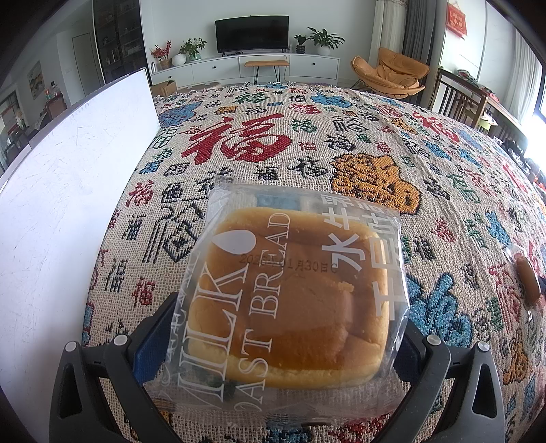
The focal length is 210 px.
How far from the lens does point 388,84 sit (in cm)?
120.1

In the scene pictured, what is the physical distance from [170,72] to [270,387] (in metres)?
3.124

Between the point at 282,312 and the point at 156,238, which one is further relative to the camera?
the point at 156,238

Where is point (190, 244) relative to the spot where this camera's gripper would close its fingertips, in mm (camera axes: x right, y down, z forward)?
(-58, -28, 5)

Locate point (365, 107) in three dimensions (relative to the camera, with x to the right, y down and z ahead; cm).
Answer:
(15.9, -22.7, 30.1)

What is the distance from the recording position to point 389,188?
17.0 centimetres

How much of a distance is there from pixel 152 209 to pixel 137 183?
5.3 cm

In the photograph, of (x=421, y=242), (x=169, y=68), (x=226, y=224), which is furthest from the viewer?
(x=169, y=68)

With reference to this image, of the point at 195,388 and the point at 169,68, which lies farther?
the point at 169,68

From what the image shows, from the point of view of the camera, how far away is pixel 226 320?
0.069 metres

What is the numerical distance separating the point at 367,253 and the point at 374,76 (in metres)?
1.959

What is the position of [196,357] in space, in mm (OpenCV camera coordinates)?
(-29, 45, 64)

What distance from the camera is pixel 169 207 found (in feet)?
0.515

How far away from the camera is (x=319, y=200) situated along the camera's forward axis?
95mm

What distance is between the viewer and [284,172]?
17.9 cm

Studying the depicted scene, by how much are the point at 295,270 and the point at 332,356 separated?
35mm

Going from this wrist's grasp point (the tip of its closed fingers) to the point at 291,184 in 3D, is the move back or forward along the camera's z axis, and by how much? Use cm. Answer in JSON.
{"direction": "forward", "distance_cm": 3.9}

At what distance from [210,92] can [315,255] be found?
43.4 cm

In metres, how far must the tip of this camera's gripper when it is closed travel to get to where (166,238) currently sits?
0.086

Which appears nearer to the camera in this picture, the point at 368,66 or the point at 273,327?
the point at 273,327

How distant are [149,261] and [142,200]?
0.226 feet

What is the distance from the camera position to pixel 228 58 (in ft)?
5.945

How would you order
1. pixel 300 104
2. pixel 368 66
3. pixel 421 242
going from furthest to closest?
1. pixel 368 66
2. pixel 300 104
3. pixel 421 242

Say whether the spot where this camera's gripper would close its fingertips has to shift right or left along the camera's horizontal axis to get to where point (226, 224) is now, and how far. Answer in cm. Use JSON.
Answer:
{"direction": "left", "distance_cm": 2.1}

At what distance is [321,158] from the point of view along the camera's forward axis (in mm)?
194

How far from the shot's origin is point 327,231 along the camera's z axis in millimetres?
86

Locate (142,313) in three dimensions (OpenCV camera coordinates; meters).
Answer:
(-0.083, 0.048, 0.105)
